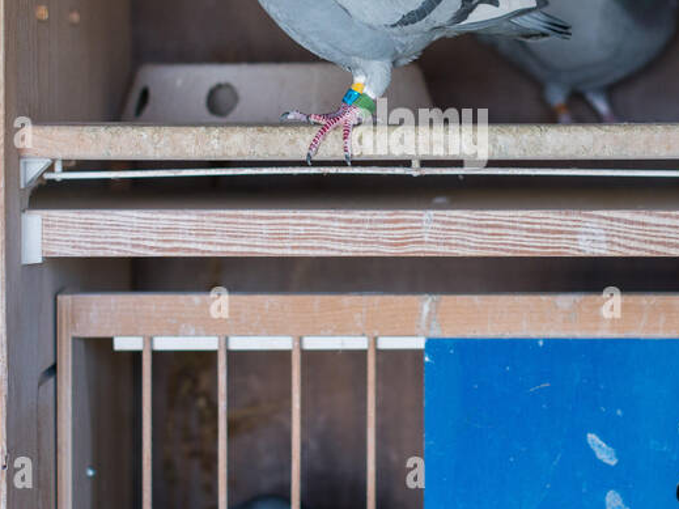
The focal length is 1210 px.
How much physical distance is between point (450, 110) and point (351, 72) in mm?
158

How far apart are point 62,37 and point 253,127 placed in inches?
12.5

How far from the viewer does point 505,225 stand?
1.25m

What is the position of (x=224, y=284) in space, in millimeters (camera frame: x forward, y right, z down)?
(1798, -168, 43)

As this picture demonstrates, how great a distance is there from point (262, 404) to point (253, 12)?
0.58 m

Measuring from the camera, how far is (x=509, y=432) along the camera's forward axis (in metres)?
1.33

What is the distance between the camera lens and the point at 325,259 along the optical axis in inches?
72.4

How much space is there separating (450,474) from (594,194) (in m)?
0.38

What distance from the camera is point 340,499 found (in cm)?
179

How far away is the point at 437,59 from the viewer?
176 centimetres

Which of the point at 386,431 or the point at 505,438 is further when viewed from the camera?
the point at 386,431

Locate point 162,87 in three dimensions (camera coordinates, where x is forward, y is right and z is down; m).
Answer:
(1.58, -0.23, -0.22)

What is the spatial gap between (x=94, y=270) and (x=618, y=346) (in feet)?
2.19

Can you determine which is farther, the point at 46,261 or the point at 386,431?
the point at 386,431

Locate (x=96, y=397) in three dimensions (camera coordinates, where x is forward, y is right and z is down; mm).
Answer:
(1507, -296, 173)

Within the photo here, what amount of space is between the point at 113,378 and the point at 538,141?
0.71 metres

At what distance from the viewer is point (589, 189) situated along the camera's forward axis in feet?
4.97

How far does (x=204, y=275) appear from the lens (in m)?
1.81

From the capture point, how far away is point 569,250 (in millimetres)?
1245

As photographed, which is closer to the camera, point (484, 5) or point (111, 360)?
point (484, 5)

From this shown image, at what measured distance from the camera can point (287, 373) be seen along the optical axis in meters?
1.81
